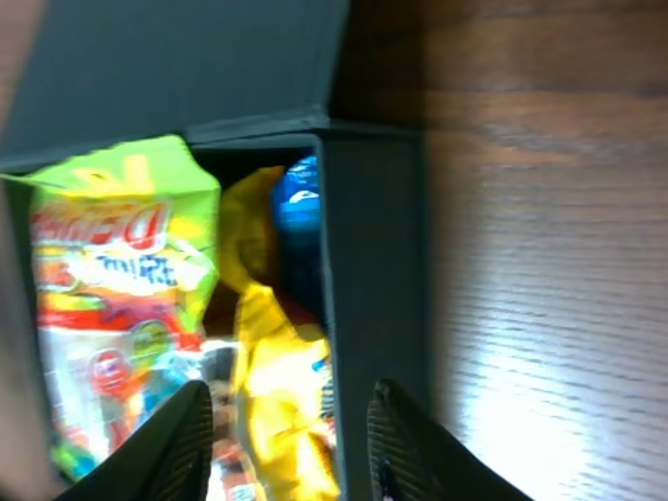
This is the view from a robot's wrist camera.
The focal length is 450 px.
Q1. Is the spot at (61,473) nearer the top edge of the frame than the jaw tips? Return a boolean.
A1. False

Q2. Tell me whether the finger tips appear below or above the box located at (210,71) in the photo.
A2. Below

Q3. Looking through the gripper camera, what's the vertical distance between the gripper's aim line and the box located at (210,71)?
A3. 6.3 cm up

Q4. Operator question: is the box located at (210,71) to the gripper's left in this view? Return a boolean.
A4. True

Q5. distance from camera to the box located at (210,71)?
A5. 14.6 cm

